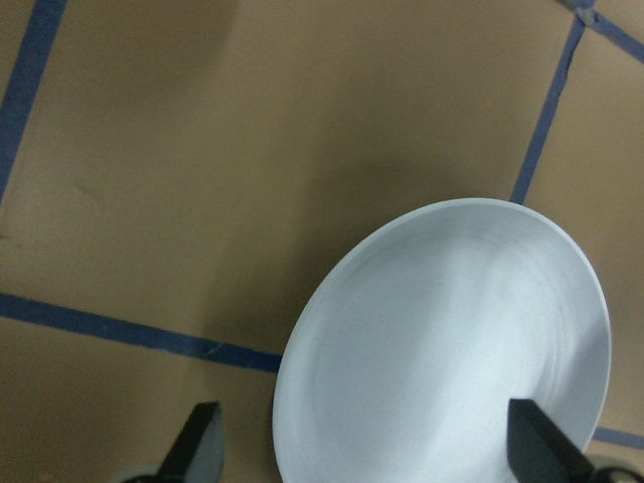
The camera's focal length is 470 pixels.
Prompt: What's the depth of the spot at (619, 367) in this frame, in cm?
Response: It's about 31.8 centimeters away.

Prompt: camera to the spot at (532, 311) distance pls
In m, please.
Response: Its depth is about 0.281 meters.

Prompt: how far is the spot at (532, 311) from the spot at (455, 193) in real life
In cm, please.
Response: They're about 9.1 centimeters apart.

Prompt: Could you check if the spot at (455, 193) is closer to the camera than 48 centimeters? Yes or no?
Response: Yes.

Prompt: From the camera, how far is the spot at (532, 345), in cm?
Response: It's about 28.8 centimeters away.

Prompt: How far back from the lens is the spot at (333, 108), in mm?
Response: Looks like 227 millimeters.

